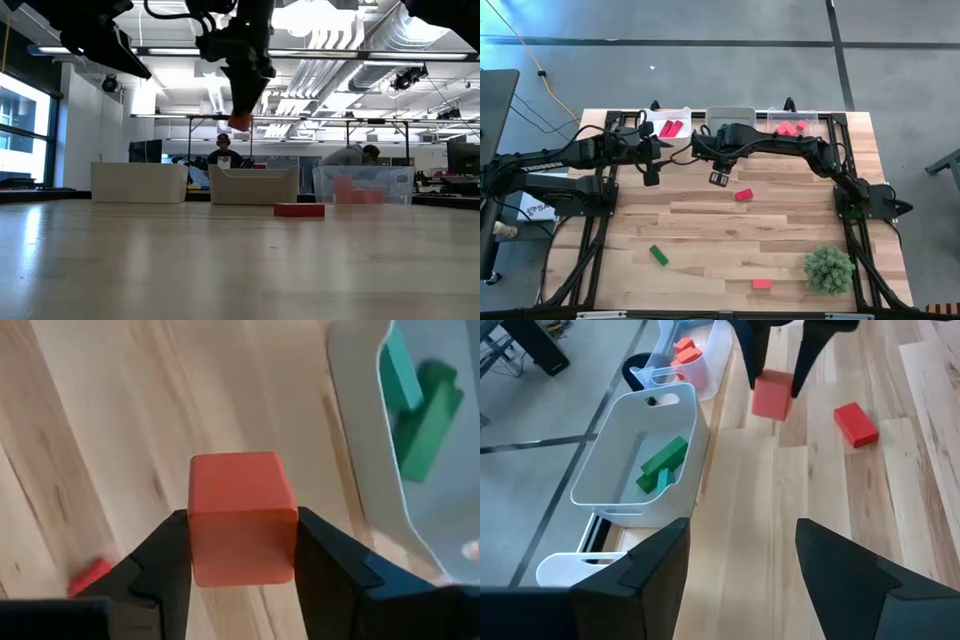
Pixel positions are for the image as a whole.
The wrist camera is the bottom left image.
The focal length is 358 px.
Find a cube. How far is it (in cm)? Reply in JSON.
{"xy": [243, 517], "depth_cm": 9.4}
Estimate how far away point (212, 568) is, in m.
0.10
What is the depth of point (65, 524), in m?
0.24
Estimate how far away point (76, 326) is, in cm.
22.8
